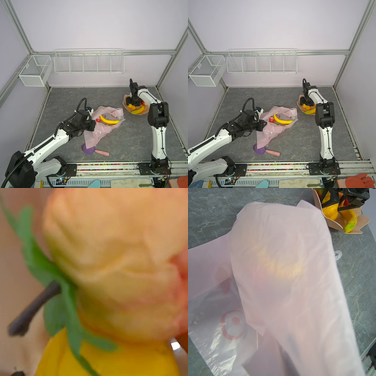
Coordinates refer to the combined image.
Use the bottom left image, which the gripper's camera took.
How much distance separates the camera from the point at [120, 210]? Report lengths in cm. Tell me briefly.
=> It's 5.2cm away.
Find the depth of the point at [155, 202]. Report lengths in cm. Tell me briefly.
=> Maybe 5.1cm.
I want to know how far the point at [179, 202] is from the camera. Report lengths in cm. Tell me briefly.
=> I'd say 5.0cm.
